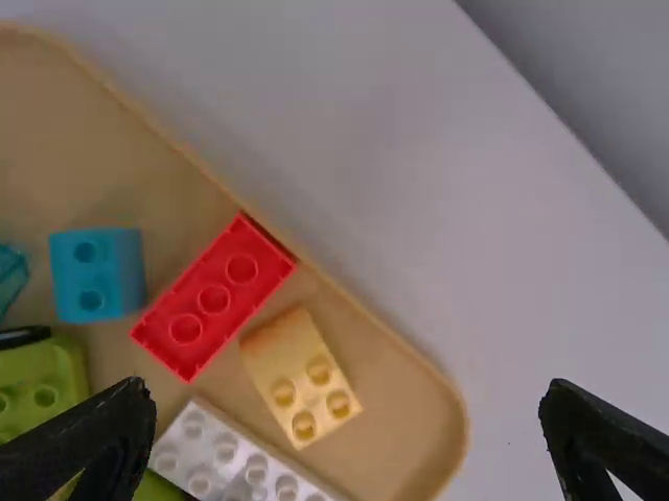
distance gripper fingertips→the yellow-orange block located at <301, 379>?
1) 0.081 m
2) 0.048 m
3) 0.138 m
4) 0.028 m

1)

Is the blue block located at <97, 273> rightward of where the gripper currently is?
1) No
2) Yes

1)

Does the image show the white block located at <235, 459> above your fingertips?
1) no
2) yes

1)

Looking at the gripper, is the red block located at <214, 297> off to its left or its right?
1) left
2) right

1)

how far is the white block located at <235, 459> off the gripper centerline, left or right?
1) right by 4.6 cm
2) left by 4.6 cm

2)

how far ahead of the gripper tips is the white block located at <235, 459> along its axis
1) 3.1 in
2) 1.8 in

2)

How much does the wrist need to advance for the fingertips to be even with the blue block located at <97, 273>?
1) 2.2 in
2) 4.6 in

1)

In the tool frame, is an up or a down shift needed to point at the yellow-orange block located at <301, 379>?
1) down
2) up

1)

